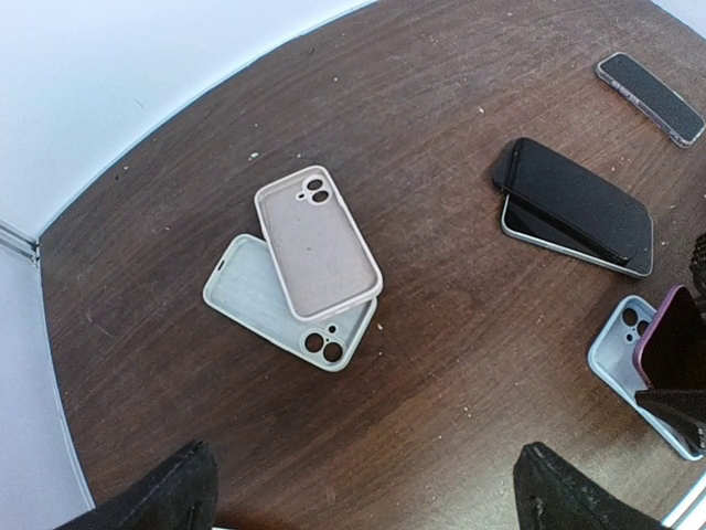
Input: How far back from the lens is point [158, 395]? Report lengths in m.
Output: 0.306 m or so.
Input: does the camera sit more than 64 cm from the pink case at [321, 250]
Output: No
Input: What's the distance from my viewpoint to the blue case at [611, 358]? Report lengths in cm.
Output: It's 24.7 cm away.
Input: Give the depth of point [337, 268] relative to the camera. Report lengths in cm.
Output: Depth: 30.1 cm.
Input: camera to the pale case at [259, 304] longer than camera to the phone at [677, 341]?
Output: Yes
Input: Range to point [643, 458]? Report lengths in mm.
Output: About 216 mm.
